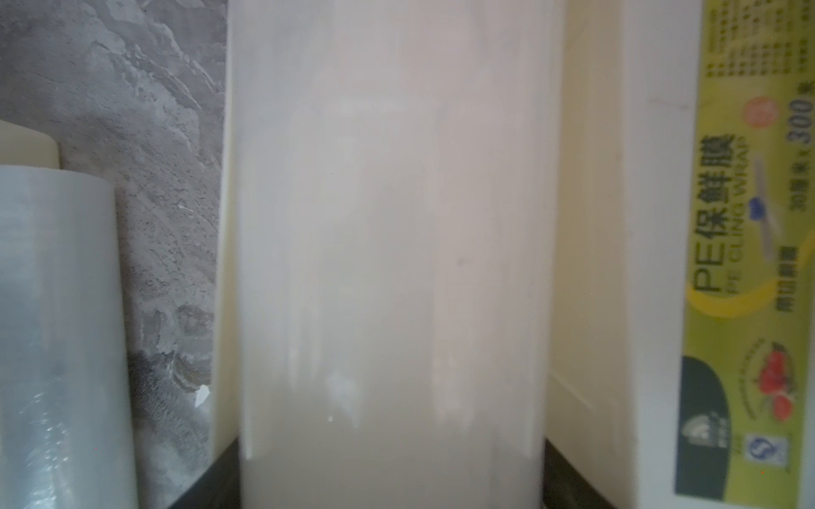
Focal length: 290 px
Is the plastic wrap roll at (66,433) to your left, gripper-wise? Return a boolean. true
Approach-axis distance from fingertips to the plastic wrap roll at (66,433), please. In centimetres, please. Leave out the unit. 1.1
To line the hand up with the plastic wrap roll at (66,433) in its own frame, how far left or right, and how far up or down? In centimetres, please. 13.7 left and 3.0 down
